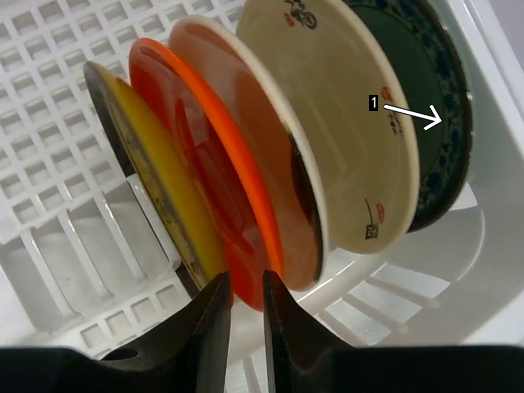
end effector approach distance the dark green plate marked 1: 73 millimetres
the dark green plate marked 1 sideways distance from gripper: right 89 millimetres
